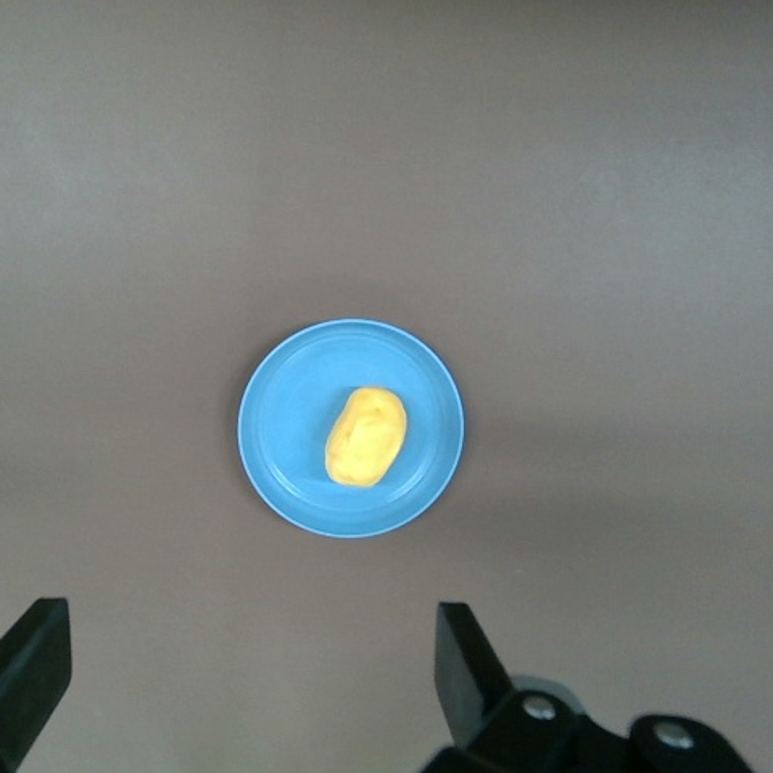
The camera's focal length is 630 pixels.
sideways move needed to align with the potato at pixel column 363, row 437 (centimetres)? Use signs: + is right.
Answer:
6.6
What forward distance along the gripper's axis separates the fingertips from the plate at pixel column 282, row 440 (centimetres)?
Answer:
40.2
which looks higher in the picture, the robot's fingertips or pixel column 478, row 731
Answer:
the robot's fingertips
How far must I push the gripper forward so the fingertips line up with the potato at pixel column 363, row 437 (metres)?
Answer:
0.356
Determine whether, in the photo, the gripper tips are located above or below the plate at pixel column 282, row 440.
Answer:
below
